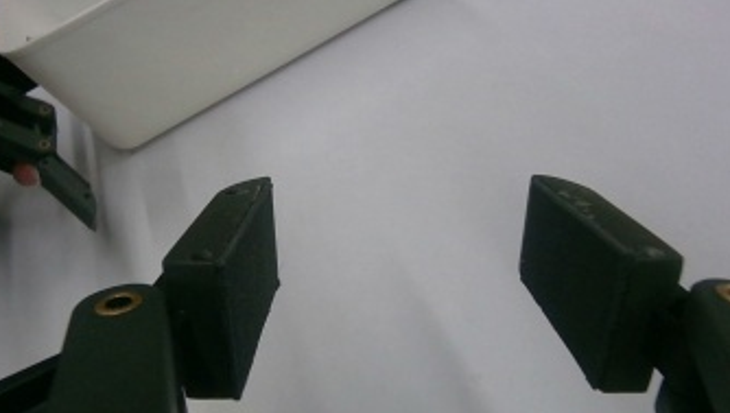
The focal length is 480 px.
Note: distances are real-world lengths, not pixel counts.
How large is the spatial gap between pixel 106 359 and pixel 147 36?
0.267 m

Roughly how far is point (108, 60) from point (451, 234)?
0.724 ft

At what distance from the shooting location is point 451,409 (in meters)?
0.189

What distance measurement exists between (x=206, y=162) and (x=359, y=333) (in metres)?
0.163

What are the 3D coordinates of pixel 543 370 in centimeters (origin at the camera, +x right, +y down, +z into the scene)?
(7.2, 6.6, 18.8)

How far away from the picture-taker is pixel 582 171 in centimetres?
23.5

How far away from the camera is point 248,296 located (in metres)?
0.086

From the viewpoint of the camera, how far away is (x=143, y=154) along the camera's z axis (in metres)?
0.334

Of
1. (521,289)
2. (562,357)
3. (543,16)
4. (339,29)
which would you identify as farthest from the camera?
(339,29)

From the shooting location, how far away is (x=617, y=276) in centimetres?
7.5

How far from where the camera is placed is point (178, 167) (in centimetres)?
31.7

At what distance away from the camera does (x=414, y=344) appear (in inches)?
8.21

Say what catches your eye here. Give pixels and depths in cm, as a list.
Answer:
- bin (199, 36): 29.5 cm

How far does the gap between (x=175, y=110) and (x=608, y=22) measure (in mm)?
281

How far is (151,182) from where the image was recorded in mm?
316

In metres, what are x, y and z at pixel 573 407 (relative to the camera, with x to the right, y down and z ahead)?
(0.080, 0.077, 0.178)

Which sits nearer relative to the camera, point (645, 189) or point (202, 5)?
point (645, 189)

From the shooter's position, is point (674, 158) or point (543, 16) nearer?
point (674, 158)
